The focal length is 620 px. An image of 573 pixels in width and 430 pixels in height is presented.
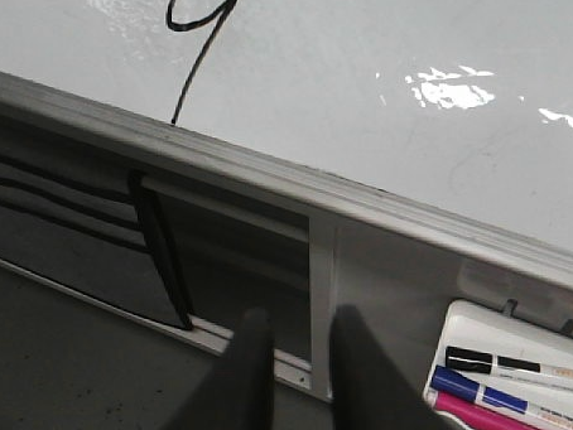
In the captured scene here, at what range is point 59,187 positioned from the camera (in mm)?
556

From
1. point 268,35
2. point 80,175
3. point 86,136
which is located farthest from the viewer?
point 80,175

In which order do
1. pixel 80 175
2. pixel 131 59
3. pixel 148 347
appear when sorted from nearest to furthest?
pixel 131 59 < pixel 80 175 < pixel 148 347

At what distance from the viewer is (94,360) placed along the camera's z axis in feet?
3.907

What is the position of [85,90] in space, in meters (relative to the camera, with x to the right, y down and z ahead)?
(-0.126, -0.078, 0.388)

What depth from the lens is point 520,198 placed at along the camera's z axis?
0.314 m

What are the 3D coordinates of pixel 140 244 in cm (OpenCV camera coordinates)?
(-13.5, 2.7, 58.1)

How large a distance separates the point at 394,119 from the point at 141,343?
98.5 centimetres

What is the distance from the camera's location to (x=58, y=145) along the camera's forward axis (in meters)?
0.508

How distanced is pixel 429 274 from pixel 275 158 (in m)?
0.159

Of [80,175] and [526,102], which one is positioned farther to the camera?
[80,175]

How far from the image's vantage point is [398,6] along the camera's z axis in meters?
0.311

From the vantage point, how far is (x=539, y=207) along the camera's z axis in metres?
0.312

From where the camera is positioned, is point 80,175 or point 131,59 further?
point 80,175

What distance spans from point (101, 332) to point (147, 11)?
0.967 metres

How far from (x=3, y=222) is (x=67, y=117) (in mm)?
348

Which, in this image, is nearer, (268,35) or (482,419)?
(268,35)

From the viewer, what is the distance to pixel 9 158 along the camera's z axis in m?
0.554

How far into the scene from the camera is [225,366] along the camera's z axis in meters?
0.091

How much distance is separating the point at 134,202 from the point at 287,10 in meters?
0.254

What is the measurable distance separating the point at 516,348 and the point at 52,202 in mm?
423

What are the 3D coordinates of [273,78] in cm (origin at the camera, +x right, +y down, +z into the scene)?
(-0.7, -7.7, 34.4)

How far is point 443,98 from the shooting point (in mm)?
315
